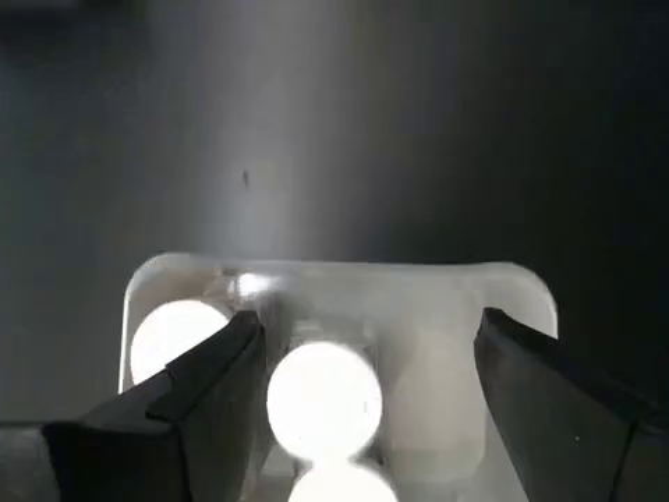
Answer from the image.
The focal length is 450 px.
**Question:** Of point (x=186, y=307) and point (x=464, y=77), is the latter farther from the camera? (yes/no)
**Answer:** yes

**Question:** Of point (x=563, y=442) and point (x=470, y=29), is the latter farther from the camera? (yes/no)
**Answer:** yes

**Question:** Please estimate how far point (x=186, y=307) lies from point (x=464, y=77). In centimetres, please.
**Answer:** 22.6 centimeters

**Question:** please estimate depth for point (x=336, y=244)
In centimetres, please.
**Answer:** 28.9 centimeters

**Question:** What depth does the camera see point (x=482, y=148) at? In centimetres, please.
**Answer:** 28.8 centimeters

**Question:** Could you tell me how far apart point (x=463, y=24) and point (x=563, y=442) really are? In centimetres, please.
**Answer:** 28.6 centimeters

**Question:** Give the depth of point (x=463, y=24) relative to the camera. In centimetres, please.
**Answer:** 29.2 centimeters

